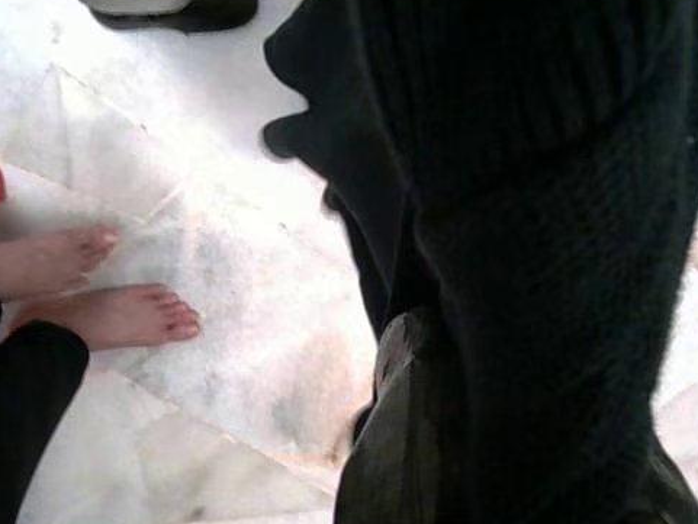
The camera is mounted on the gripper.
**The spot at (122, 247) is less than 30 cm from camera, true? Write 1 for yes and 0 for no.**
0

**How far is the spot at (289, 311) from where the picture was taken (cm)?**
Roughly 83.3 cm.

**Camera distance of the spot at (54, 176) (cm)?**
Roughly 73.7 cm.

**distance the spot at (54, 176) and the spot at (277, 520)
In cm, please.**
Roughly 64.9 cm.

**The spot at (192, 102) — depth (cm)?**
Roughly 72.3 cm.

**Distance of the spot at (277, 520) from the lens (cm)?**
Roughly 99.9 cm.

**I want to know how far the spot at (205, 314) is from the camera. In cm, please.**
Roughly 82.1 cm.

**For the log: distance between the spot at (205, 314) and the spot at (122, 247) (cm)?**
Roughly 13.8 cm.

